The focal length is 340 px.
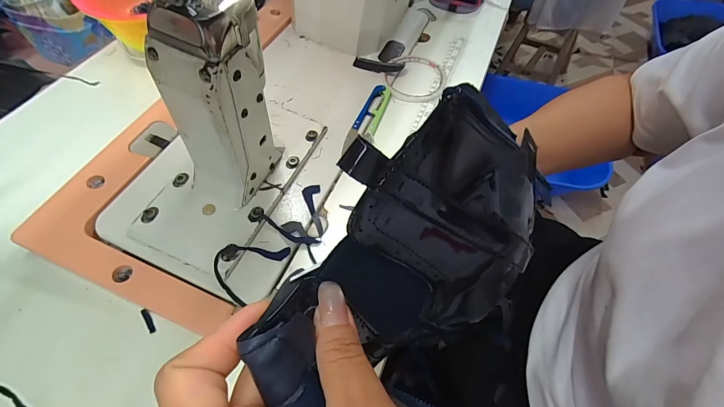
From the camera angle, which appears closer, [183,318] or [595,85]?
[183,318]

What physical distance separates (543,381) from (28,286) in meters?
0.469

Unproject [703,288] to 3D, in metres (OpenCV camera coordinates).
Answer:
(0.184, 0.046, 0.181)

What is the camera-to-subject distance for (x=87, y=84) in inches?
17.56

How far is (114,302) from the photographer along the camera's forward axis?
289 mm

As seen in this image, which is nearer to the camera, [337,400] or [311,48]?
[337,400]

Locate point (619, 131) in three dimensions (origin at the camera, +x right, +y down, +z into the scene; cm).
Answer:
(24.6, -6.9, 32.1)

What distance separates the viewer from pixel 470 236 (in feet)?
0.505

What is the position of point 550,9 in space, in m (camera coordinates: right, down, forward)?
(0.642, -0.660, 1.144)

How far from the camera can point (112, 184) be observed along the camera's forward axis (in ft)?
1.083

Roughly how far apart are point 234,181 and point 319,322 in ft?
0.649

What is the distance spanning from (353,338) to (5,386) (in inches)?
11.98

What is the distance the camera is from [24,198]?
1.154ft

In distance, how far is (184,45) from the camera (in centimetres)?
20.5

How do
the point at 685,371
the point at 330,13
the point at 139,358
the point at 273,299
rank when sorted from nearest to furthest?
the point at 273,299, the point at 685,371, the point at 139,358, the point at 330,13

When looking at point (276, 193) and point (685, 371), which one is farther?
point (276, 193)

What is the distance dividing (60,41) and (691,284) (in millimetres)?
861

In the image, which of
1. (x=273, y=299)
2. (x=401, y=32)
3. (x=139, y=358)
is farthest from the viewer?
(x=401, y=32)

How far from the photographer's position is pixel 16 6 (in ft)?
1.866

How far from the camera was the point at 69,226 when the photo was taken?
0.984 ft

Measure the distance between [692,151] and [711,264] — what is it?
0.102 metres

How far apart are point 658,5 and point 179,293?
2243 millimetres

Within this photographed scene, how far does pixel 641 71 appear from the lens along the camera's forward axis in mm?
316
